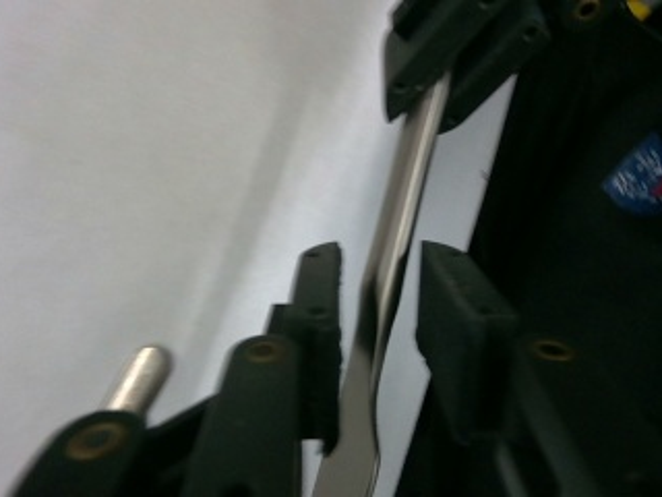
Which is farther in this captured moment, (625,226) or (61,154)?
(625,226)

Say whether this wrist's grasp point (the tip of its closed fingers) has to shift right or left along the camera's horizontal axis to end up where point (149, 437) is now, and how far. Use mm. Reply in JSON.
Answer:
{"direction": "left", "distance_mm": 37}

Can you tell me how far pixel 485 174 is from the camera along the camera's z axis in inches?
7.19

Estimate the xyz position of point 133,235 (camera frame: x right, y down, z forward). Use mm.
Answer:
(-66, -5, 151)

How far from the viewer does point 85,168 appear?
0.489 ft

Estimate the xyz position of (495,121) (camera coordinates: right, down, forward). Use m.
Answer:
(0.069, -0.053, 0.185)

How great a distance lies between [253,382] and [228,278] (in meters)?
0.100

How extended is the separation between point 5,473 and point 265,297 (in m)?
0.095

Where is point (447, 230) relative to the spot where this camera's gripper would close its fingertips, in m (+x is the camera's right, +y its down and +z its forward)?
(0.033, -0.014, 0.065)

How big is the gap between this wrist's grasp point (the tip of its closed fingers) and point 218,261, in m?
0.069

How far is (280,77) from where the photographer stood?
0.165 metres

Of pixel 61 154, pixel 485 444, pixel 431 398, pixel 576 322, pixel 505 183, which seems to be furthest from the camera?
pixel 505 183

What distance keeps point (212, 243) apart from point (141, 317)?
34mm

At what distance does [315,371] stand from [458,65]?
85 mm

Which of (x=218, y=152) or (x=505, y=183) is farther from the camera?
(x=505, y=183)

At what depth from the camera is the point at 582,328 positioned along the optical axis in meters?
0.204

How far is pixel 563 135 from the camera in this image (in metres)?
0.239

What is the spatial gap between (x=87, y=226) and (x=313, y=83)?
0.094 meters

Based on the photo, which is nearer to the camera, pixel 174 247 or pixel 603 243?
pixel 174 247

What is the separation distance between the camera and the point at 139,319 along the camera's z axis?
15.0 centimetres

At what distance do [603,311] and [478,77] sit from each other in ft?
0.495

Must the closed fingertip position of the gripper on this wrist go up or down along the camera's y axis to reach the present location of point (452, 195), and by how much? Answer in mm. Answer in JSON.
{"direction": "up", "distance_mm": 28}

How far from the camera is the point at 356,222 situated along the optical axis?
0.169m

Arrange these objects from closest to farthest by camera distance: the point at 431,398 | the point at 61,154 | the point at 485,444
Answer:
the point at 485,444 → the point at 61,154 → the point at 431,398

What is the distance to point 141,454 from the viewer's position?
5.5 cm

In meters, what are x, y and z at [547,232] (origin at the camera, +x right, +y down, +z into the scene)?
(0.107, -0.008, 0.219)

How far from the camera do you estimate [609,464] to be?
46mm
